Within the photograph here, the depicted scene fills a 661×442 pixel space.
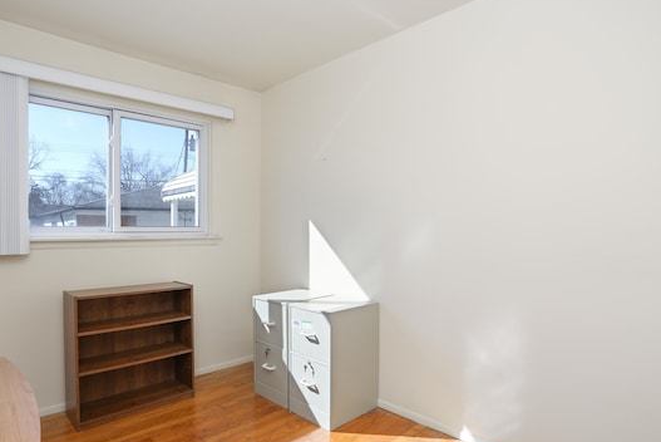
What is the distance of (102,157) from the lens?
3035 millimetres

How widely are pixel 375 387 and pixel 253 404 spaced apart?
0.88m

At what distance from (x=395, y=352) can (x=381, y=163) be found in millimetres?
1309

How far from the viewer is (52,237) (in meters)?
2.70

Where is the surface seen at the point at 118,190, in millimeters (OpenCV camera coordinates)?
(-1620, -231, 3058)

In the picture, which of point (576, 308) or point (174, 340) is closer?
point (576, 308)

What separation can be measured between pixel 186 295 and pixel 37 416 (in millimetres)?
1779

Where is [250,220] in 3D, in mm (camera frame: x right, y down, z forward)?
(-771, -1, 3848)

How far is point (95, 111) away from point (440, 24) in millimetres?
2485

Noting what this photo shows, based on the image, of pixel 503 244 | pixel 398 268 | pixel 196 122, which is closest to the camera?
pixel 503 244

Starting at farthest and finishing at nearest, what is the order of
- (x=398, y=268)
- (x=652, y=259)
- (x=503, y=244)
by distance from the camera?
(x=398, y=268)
(x=503, y=244)
(x=652, y=259)

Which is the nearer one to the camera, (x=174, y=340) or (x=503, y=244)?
(x=503, y=244)

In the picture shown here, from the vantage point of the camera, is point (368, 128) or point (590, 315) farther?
point (368, 128)

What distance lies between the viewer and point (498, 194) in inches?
90.3

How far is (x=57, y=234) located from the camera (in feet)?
9.10

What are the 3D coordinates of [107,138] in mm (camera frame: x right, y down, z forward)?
(-1697, -619, 3056)

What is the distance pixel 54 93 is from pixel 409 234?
8.48ft

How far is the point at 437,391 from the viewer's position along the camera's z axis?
251 cm

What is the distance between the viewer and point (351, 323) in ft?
8.70

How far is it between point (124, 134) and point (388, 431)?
2.87 metres

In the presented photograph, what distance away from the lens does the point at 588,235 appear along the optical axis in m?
1.97

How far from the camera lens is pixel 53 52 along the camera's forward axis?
2718 mm

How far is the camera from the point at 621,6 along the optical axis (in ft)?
6.26
